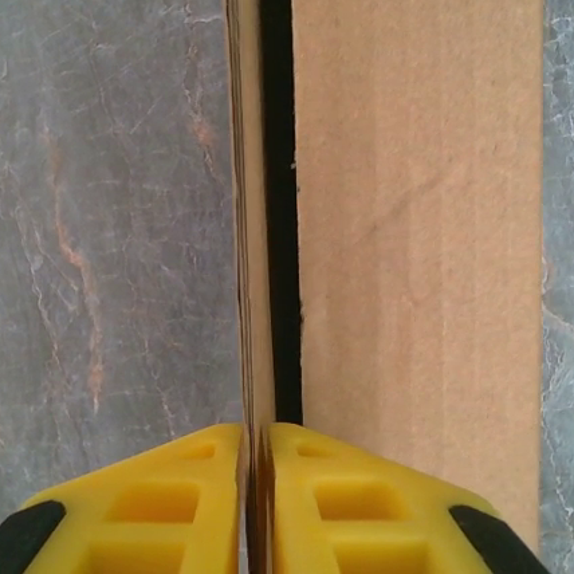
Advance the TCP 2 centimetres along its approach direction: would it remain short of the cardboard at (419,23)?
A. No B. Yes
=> B
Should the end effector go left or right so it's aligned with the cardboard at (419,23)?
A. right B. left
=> A
